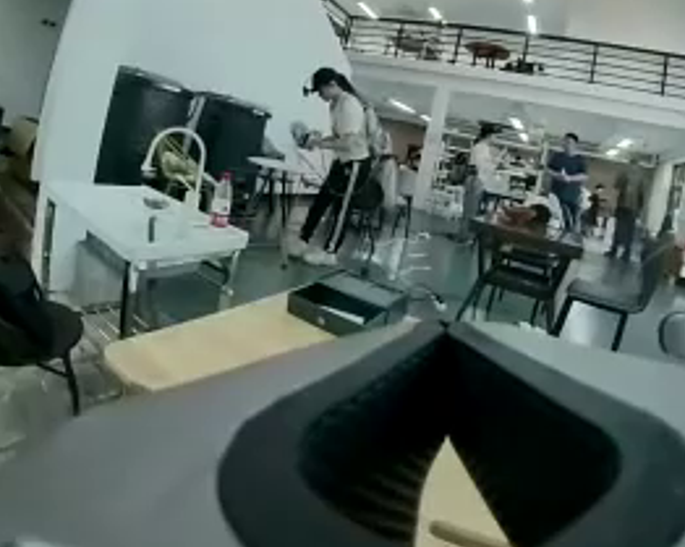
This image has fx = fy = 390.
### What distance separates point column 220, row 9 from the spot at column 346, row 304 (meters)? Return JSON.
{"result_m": 3.05}

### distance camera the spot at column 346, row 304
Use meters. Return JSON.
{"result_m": 1.14}

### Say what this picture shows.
A wide, tilted view from a gripper camera shows a large indoor space with tables, chairs and several people standing around, beneath an upper level with a railing.

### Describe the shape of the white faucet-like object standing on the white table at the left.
It has a tall, curved arch shape like an upside-down U.

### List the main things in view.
There are dark gripper fingers, a light wooden tabletop, an open dark box, a white table, a bottle with a red label, chairs, several people and a balcony railing.

